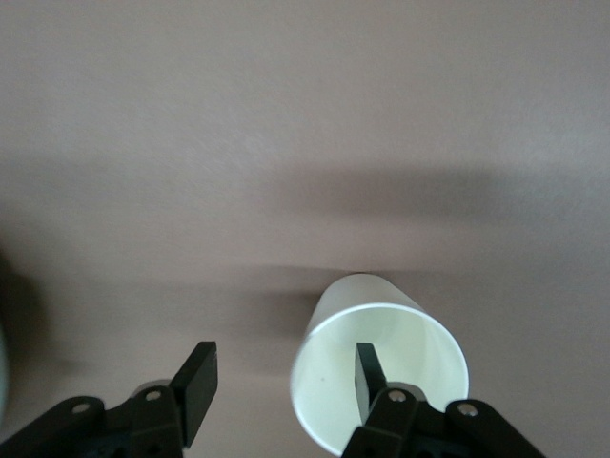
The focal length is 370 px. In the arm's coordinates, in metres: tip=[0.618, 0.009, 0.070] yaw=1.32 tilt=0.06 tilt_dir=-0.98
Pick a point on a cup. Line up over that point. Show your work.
Cup: pixel (325, 374)
Going straight down, the gripper lands at: (296, 313)
Offset right in the picture ≈ 0.018 m
Offset up in the picture ≈ -0.020 m
Picture right, in the arm's axes = (cos(yaw), sin(yaw)) = (cos(1.32), sin(1.32)) = (0.248, 0.969)
Picture up, in the arm's axes = (-sin(yaw), cos(yaw)) = (-0.969, 0.248)
Move = offset right · picture right + offset up · picture up = 0.018 · (0.248, 0.969) + (-0.020) · (-0.969, 0.248) = (0.024, 0.012) m
Target = tip + move = (0.618, 0.009) + (0.024, 0.012) = (0.642, 0.021) m
Distance to move = √(0.024² + 0.012²) = 0.027 m
Lined up to begin with (within 0.02 m)? 0.027 ≥ 0.02, so no
